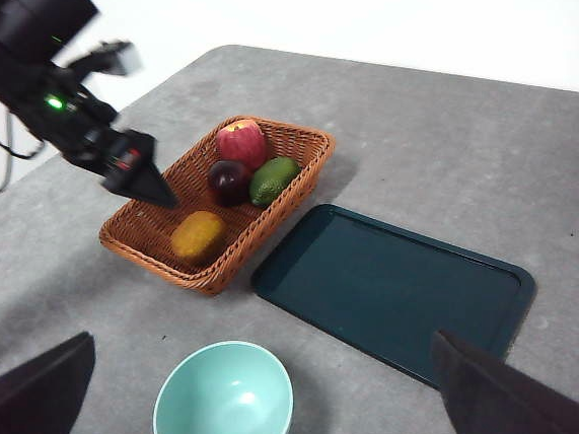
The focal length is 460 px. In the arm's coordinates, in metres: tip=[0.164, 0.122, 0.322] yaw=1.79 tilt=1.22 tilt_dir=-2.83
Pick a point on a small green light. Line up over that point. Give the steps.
Small green light: at (55, 101)
Going straight down, the gripper lands: below the picture
Gap right in the picture ≈ -0.193 m
Gap up in the picture ≈ 0.302 m
Picture right, in the arm's axes = (cos(yaw), sin(yaw)) = (cos(1.79), sin(1.79)) = (-0.217, 0.976)
Picture up, in the arm's axes = (-sin(yaw), cos(yaw)) = (-0.976, -0.217)
Move = gap right · picture right + gap up · picture up = -0.193 · (-0.217, 0.976) + 0.302 · (-0.976, -0.217) = (-0.253, -0.254) m
Goal = tip + move = (0.164, 0.122) + (-0.253, -0.254) = (-0.089, -0.132) m
Length of the move = √((-0.253)² + (-0.254)²) = 0.359 m
Lined up to begin with (within 0.02 m)? 0.359 ≥ 0.02, so no
